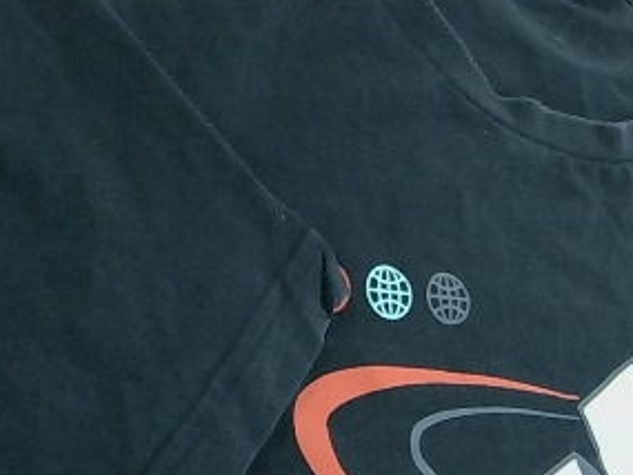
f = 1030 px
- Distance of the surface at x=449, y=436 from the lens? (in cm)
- 32.2 centimeters
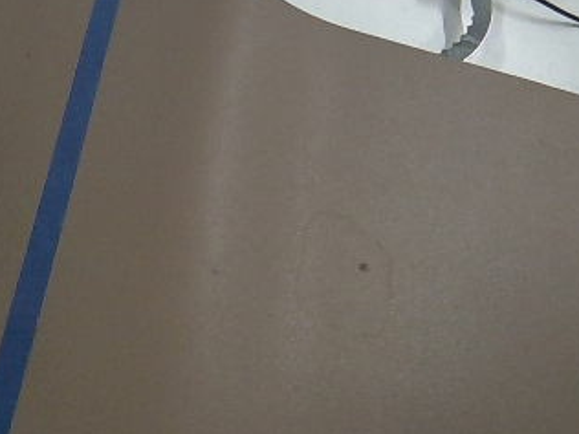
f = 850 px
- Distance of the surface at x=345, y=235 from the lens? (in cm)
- 33.8 centimeters
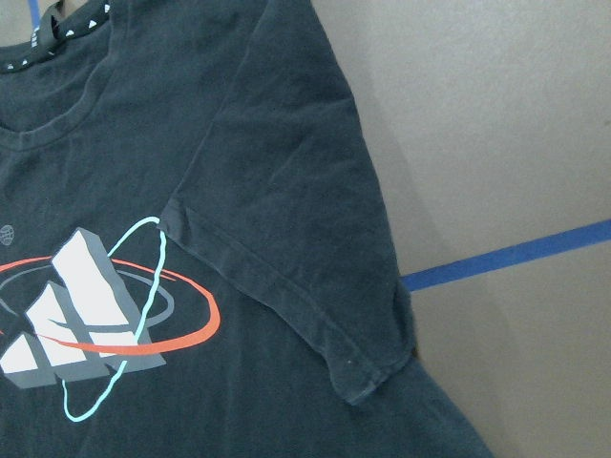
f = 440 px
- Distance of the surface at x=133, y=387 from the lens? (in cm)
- 31.2 centimeters
